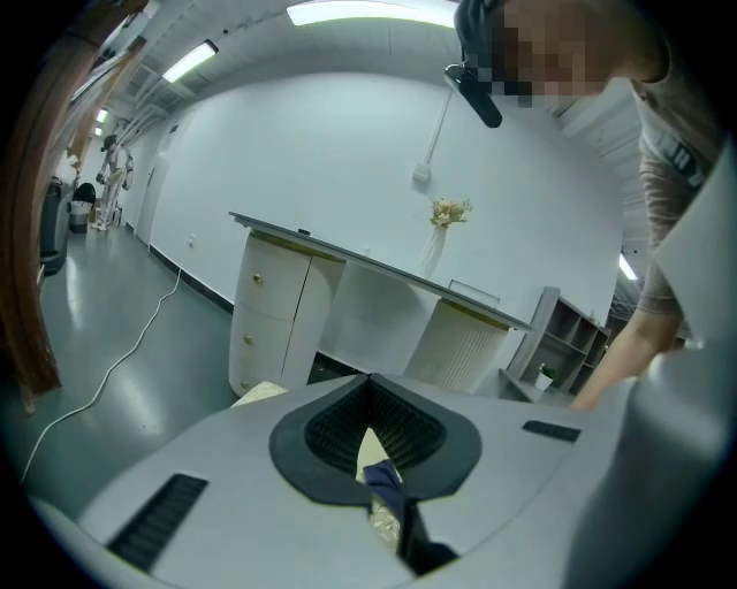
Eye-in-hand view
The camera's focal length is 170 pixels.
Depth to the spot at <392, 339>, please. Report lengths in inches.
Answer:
39.7in.
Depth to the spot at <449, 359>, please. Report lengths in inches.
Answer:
21.0in.
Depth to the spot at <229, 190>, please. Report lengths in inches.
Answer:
40.4in.
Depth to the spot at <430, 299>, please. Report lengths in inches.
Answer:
37.4in.
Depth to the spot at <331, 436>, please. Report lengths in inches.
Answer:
2.5in.
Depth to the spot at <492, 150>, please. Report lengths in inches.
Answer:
30.6in.
